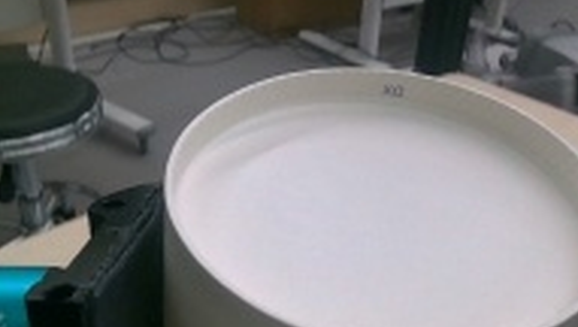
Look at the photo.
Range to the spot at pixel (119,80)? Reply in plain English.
Approximately 2.24 m.
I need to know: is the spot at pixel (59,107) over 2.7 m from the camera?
No
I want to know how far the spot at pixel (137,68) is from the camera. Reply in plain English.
I'd estimate 2.34 m.
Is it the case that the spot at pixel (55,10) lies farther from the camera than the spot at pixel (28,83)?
Yes
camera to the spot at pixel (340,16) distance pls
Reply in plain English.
About 2.78 m.
